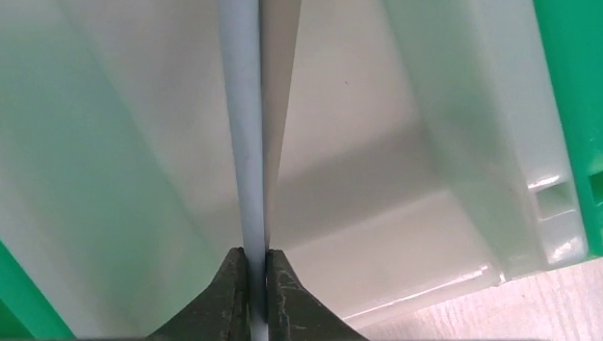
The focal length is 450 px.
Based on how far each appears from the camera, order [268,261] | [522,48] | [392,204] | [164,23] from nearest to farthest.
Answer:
1. [522,48]
2. [268,261]
3. [164,23]
4. [392,204]

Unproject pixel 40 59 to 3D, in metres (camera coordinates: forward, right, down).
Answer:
(0.153, -0.093, -0.039)

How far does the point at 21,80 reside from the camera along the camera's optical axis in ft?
0.511

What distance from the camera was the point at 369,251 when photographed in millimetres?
188

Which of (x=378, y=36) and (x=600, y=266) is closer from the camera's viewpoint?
(x=378, y=36)

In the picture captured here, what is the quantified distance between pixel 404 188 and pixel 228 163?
0.225 ft

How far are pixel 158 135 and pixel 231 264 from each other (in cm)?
6.8

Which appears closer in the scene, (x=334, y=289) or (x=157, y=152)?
(x=157, y=152)

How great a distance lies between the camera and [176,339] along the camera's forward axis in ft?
0.241

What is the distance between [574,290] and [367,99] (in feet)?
0.411

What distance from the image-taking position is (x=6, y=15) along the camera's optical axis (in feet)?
0.482

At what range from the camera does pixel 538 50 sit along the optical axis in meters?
0.085

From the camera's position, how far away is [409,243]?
0.187 m

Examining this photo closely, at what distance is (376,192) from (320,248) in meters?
0.033

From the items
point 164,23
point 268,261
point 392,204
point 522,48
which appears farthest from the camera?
point 392,204

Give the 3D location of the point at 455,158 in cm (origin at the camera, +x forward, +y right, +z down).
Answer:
(16.3, 5.4, -0.4)

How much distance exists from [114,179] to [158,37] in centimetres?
5.7

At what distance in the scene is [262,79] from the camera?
13.3 centimetres

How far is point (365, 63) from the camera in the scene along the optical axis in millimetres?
159

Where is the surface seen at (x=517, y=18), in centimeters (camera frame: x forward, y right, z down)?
(8.3, 3.7, -2.6)

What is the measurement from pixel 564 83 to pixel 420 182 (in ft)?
0.300

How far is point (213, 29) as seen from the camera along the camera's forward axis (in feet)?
0.497

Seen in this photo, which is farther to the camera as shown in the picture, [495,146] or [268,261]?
[268,261]
